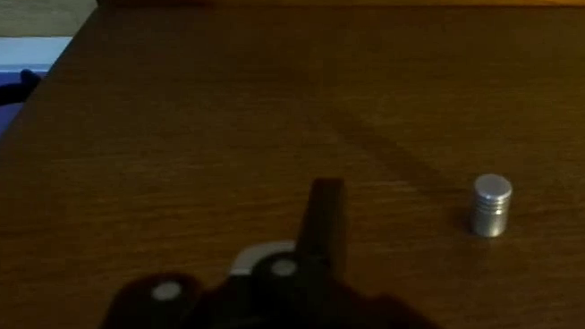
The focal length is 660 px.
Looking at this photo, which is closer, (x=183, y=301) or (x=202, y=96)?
(x=183, y=301)

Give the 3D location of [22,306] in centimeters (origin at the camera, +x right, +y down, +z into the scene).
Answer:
(-7.2, 3.8, 19.5)

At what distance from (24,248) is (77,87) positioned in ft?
0.311

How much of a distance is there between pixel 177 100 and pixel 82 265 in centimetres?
9.0

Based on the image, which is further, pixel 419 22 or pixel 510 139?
pixel 419 22

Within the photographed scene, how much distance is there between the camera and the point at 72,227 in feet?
0.719

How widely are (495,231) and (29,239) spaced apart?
5.64 inches

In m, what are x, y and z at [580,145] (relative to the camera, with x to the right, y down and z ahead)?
(0.109, -0.007, 0.236)

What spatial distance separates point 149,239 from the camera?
21.3 cm

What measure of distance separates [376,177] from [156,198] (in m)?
0.073

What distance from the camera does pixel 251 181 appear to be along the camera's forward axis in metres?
0.231

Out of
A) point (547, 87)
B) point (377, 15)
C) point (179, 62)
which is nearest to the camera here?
point (547, 87)

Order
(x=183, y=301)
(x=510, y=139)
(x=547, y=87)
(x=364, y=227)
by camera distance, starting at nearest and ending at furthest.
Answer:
(x=183, y=301)
(x=364, y=227)
(x=510, y=139)
(x=547, y=87)

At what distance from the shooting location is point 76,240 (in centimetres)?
21.4

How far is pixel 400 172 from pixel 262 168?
49mm

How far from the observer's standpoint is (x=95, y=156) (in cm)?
24.9

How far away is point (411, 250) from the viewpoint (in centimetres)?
19.9

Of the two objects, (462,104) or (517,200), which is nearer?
(517,200)

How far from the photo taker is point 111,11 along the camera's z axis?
0.346m

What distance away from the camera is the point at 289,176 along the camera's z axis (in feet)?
0.760

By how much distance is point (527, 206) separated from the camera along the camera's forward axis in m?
0.211

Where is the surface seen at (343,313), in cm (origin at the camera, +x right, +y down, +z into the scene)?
(0.8, 2.2, 9.9)

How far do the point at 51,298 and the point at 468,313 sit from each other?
11.5cm
